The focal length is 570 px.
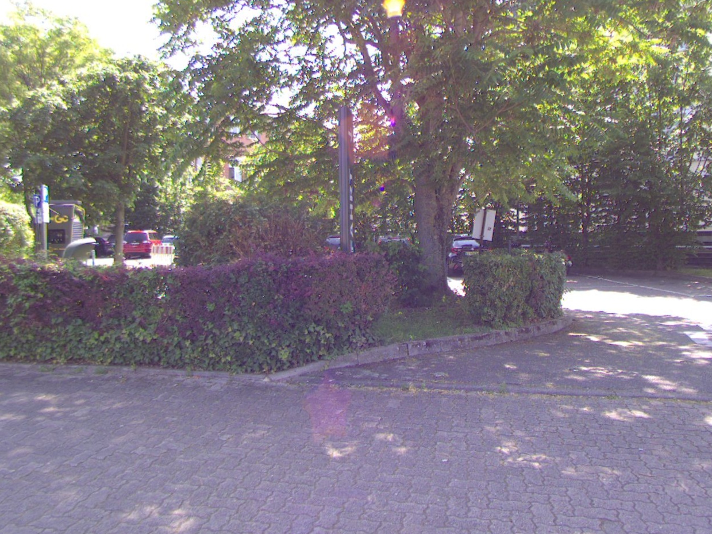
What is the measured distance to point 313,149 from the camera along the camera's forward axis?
9.83m

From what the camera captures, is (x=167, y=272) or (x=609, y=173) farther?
(x=609, y=173)

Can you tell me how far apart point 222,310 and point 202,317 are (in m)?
0.21

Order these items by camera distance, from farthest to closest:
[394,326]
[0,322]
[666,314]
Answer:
[666,314] → [394,326] → [0,322]

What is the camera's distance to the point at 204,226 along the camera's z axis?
257 inches

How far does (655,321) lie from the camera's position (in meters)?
8.96

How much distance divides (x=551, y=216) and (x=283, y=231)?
17.8m

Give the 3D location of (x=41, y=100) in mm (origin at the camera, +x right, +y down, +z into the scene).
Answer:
(-10389, -5286, 18853)

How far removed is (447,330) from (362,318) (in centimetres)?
119

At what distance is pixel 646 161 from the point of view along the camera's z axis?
18.4m

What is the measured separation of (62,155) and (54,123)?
3.48 ft

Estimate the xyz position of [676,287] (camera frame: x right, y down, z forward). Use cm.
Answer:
(816, 50, 1422)

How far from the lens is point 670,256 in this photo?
19.5 m

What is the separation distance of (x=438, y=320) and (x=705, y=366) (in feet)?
10.7

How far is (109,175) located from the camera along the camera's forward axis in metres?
22.1

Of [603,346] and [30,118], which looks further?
[30,118]

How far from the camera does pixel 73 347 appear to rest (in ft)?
19.8

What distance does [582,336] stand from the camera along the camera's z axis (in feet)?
24.3

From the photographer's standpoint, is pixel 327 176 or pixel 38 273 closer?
pixel 38 273

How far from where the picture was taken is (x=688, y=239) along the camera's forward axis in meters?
18.9

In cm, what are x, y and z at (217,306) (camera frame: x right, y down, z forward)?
(-137, 37, 567)

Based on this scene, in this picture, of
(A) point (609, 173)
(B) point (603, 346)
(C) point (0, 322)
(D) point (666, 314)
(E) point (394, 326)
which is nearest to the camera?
(C) point (0, 322)

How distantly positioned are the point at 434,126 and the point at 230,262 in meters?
3.87
